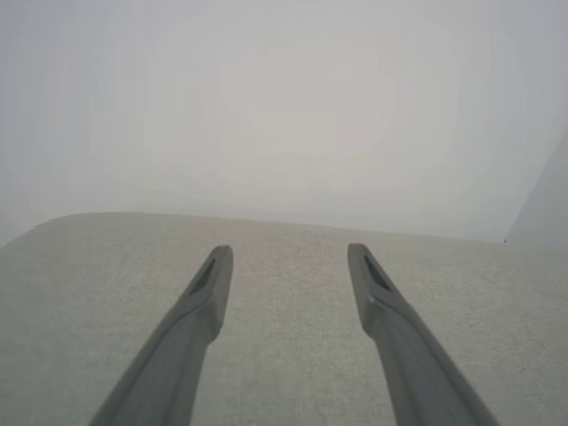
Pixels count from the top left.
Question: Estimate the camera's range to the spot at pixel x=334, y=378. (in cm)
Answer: 22.2 centimeters.

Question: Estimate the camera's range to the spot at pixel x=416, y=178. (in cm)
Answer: 61.4 centimeters.

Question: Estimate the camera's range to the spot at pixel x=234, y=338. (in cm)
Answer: 24.6 centimeters.

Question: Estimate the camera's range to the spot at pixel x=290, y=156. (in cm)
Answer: 58.4 centimeters.

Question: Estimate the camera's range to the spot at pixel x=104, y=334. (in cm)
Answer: 24.3 centimeters.

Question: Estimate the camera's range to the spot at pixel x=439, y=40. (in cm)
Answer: 48.8 centimeters.

